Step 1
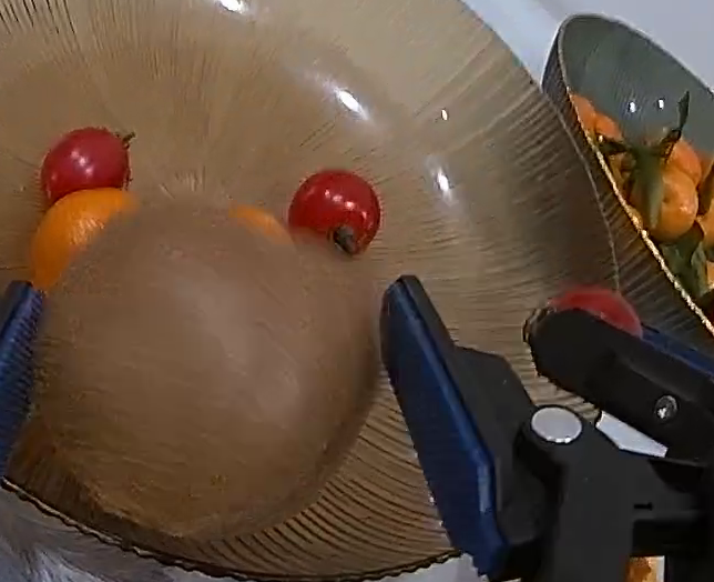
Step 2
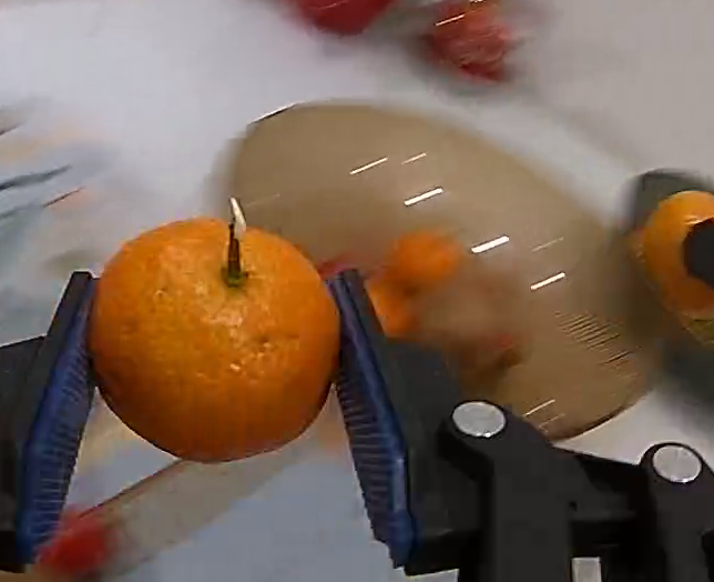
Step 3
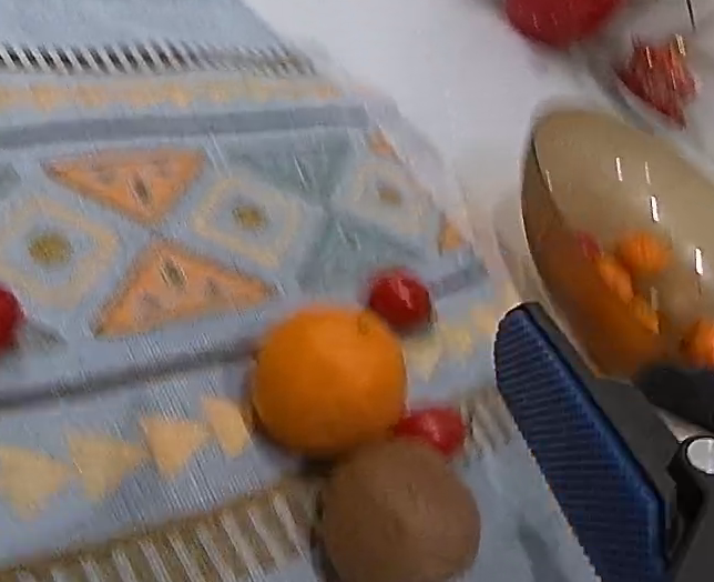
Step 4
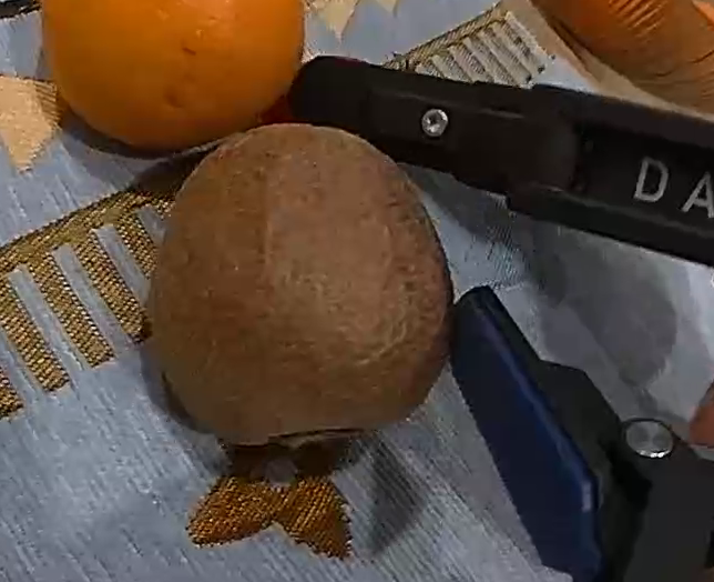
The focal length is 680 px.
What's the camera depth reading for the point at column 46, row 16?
Depth: 4.7 inches.
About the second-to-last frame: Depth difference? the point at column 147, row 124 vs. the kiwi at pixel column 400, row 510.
Estimated 4.5 inches.
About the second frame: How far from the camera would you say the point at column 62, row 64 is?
19.3 inches.
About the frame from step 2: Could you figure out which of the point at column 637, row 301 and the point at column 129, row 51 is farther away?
The point at column 129, row 51, by depth.
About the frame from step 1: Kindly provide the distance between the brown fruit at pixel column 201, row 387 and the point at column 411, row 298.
Just about 1.5 inches.
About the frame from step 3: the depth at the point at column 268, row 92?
Its depth is about 15.7 inches.
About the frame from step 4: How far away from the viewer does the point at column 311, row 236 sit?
3.7 inches from the camera.
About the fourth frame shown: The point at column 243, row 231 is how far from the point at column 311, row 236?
I get 0.4 inches.
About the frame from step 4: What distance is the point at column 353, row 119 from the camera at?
Estimated at 5.4 inches.
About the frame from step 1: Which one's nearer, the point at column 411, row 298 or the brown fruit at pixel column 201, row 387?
Should be the brown fruit at pixel column 201, row 387.
